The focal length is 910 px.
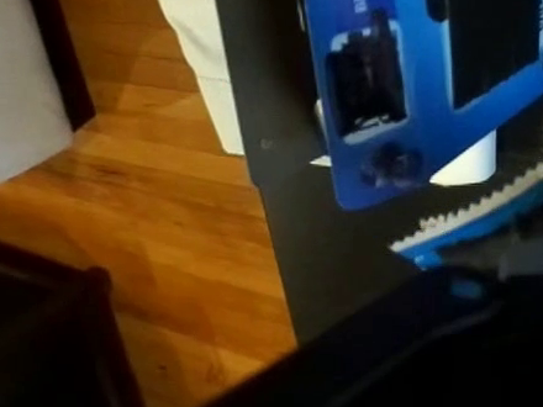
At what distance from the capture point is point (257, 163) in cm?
25.7

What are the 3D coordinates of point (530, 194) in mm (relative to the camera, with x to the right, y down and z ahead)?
(49, -1, 168)

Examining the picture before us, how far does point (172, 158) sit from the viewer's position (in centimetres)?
177.2

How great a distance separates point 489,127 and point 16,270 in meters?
2.129

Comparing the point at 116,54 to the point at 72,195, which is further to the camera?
the point at 72,195

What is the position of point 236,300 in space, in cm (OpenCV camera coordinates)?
(-6.3, 19.0, 186.8)

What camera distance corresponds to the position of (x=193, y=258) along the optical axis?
1.892m

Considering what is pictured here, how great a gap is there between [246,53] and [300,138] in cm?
3.1

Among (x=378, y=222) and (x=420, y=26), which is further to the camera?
(x=378, y=222)

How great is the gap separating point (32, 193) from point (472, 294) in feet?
7.051

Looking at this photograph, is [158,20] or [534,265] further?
[158,20]

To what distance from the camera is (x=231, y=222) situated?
175.0 centimetres

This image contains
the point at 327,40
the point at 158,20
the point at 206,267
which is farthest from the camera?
the point at 206,267

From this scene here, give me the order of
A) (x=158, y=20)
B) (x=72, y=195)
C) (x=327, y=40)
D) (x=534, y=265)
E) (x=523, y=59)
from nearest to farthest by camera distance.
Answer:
1. (x=534, y=265)
2. (x=327, y=40)
3. (x=523, y=59)
4. (x=158, y=20)
5. (x=72, y=195)

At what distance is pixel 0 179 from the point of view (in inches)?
69.59

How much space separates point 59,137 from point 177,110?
29.0cm

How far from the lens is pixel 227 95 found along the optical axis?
47.4cm

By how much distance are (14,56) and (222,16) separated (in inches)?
62.67

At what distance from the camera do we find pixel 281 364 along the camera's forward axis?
0.359 feet

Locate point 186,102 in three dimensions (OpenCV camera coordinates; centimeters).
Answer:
(-14.7, -18.2, 166.5)

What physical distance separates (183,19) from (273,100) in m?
0.230

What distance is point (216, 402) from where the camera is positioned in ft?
0.342

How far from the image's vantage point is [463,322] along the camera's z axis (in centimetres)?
11.2
